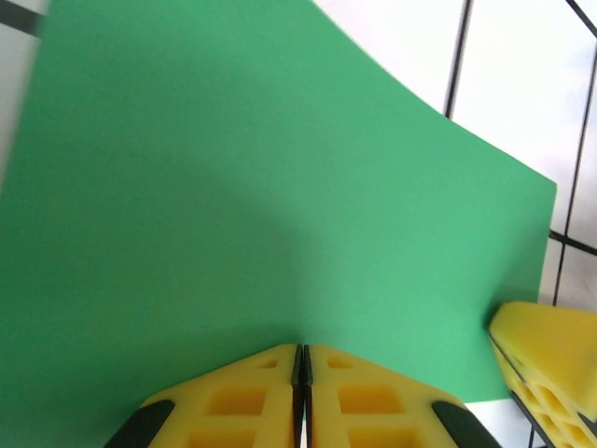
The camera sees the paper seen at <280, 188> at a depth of 9 centimetres.
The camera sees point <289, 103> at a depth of 9 centimetres.
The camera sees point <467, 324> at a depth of 14 centimetres.
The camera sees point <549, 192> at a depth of 16 centimetres.
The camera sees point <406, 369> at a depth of 12 centimetres.
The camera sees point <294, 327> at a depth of 9 centimetres.
